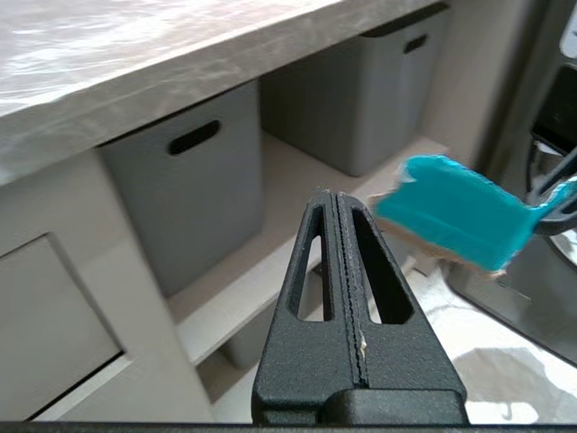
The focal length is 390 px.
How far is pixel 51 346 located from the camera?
0.354 metres

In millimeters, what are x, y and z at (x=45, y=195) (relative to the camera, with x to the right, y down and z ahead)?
(-173, -15, 282)

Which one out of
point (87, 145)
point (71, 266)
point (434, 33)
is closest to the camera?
point (87, 145)

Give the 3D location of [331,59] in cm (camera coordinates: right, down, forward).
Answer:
(7.8, -28.4, 70.6)

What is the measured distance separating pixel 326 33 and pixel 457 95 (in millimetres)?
576

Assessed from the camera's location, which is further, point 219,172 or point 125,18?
point 219,172

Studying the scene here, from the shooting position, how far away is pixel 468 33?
2.452ft

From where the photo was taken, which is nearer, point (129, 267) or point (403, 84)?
point (129, 267)

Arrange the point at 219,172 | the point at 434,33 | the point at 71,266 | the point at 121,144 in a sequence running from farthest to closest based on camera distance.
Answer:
the point at 434,33 → the point at 219,172 → the point at 121,144 → the point at 71,266

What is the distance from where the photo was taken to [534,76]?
0.722m

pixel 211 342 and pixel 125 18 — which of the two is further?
pixel 211 342

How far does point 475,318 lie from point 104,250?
1.083 m

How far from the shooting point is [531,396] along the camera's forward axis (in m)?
0.948

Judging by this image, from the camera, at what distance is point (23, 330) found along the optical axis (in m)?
0.325

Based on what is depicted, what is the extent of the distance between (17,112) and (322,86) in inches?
24.17

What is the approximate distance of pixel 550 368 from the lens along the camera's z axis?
0.993 m

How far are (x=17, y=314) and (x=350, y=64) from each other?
0.598m

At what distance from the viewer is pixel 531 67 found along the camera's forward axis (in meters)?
0.718

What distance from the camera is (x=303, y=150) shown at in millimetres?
912

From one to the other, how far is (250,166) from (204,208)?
9.8 cm

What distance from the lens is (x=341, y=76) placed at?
71.1 centimetres

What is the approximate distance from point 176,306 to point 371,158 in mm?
479

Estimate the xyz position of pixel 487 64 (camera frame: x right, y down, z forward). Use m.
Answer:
(0.389, -0.297, 0.750)
